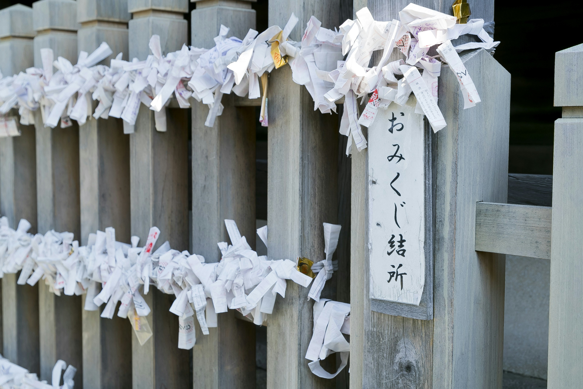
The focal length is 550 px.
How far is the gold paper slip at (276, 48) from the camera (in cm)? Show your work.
Endpoints: (275, 35), (281, 66)
Actual size ≈ 6.5 cm
Apparent size = √((281 - 275)² + (66 - 35)²) = 32 px
Distance from the camera = focal length × actual size / apparent size = 550 × 6.5 / 32 = 111.7 cm
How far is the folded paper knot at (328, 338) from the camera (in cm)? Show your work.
Endpoints: (335, 300), (322, 377)
Actual size ≈ 16.2 cm
Apparent size = √((335 - 322)² + (377 - 300)²) = 78 px
Distance from the camera = focal length × actual size / apparent size = 550 × 16.2 / 78 = 114.2 cm
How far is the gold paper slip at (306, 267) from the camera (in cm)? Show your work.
Endpoints: (296, 266), (315, 275)
Actual size ≈ 4.6 cm
Apparent size = √((315 - 296)² + (275 - 266)²) = 21 px
Distance from the camera = focal length × actual size / apparent size = 550 × 4.6 / 21 = 120.5 cm
